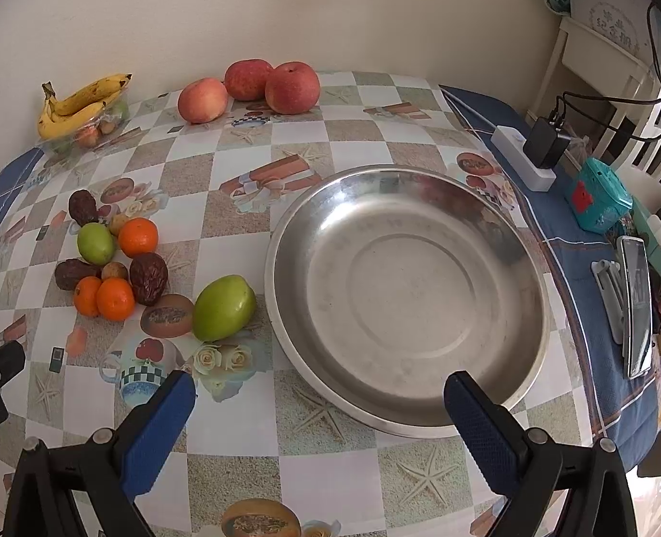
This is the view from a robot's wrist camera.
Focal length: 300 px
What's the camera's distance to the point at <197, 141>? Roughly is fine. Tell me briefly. Roughly 13 inches.
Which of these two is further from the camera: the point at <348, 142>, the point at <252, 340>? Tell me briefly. It would be the point at <348, 142>.
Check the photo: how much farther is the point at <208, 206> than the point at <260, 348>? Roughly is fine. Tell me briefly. Around 3 inches deeper.
